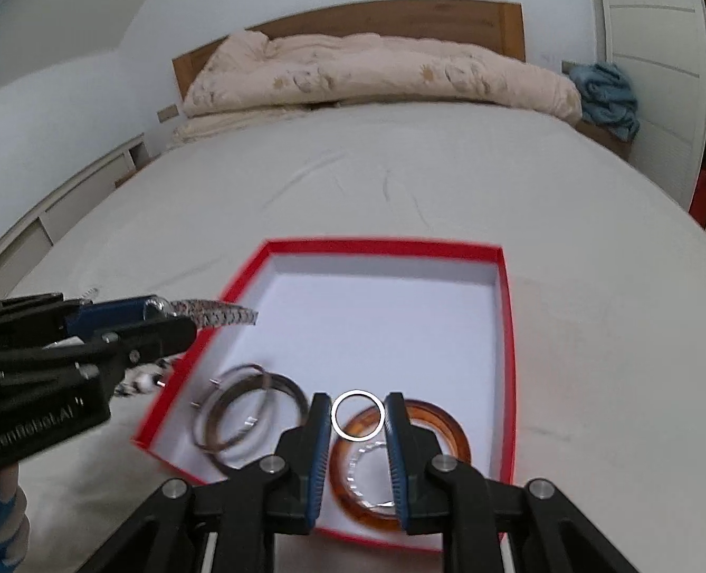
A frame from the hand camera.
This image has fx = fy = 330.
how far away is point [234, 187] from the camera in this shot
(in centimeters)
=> About 55.2cm.
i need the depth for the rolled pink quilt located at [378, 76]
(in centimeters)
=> About 97.6cm.
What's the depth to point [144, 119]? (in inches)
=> About 63.1in.
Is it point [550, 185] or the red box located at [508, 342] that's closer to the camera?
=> The red box located at [508, 342].
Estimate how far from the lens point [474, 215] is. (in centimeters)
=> About 34.8cm.
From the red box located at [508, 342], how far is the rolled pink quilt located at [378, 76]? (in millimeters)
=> About 1129mm.
